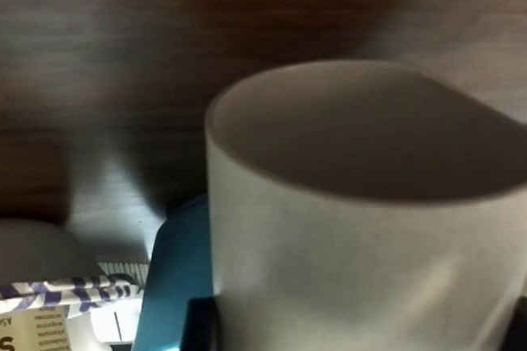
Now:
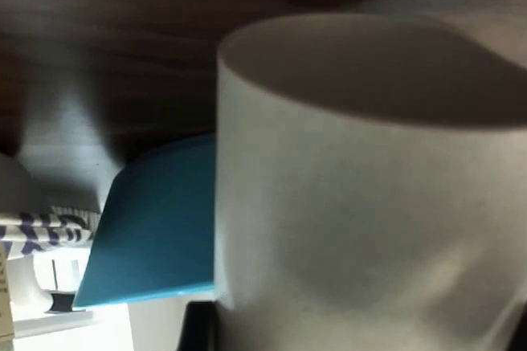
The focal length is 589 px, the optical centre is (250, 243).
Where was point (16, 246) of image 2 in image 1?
[73, 307]
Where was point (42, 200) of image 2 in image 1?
[92, 263]
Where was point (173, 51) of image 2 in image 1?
[193, 119]
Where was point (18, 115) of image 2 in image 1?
[64, 190]
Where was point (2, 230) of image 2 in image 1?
[58, 296]
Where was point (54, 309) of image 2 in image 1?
out of view
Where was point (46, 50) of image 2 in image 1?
[82, 135]
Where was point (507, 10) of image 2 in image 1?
[499, 39]
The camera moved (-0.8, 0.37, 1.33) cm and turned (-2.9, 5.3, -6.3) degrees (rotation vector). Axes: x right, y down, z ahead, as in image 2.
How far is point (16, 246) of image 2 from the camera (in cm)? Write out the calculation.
In image 1: (73, 307)
Lens distortion: small
Without the rotation = (73, 307) rotated by (2.9, -5.3, 6.3) degrees = (8, 255)
Shift in y = 255 - 246 = 9 px, too small to triangulate
Estimated depth ≈ 28.0 cm
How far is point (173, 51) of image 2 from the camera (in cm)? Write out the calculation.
In image 1: (193, 119)
Lens distortion: small
Without the rotation = (193, 119) rotated by (2.9, -5.3, 6.3) degrees = (152, 77)
Shift in y = 77 - 51 = 26 px
Pixels from centre = 77 - 243 = -166 px
Depth = (focal length · move down - pixels from centre · move ahead) / shift = (589 · 0.37 - (-166) · 1.33) / 26 = (217.93 - (-220.78)) / 26 = 438.71 / 26 = 16.9 cm
